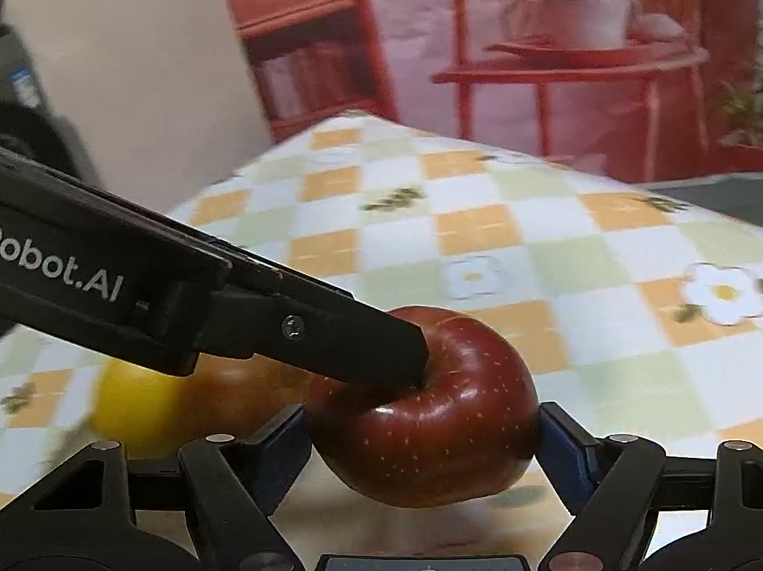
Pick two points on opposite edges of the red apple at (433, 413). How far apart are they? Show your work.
Physical size: about 5.5 cm
Edge pixels: (349, 486), (511, 346)
Size in pixels = sqrt((511 - 349)^2 + (486 - 346)^2) = 214 px
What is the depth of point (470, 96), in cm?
78.3
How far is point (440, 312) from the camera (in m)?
0.140
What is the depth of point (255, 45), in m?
0.699
